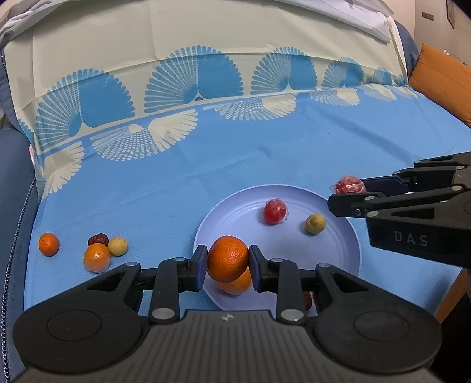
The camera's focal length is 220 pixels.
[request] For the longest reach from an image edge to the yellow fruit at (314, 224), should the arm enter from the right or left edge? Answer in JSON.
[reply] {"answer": "left"}
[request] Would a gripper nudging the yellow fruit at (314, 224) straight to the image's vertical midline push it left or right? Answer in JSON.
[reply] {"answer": "left"}
